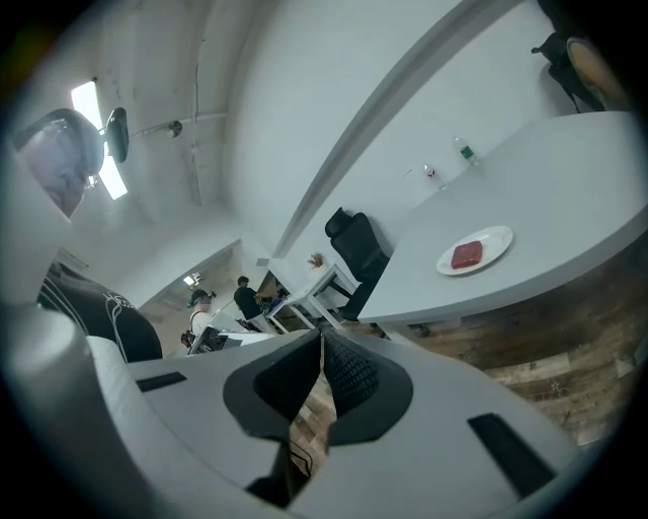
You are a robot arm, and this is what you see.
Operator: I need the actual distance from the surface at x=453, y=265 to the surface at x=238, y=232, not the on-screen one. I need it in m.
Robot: 2.94 metres
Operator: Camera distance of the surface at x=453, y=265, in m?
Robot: 0.26 metres
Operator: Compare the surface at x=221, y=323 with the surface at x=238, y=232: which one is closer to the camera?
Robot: the surface at x=221, y=323
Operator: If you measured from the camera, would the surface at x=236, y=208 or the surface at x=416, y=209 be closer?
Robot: the surface at x=416, y=209
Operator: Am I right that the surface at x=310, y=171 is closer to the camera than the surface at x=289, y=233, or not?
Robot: yes
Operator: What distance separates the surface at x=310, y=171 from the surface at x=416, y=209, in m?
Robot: 0.89 metres
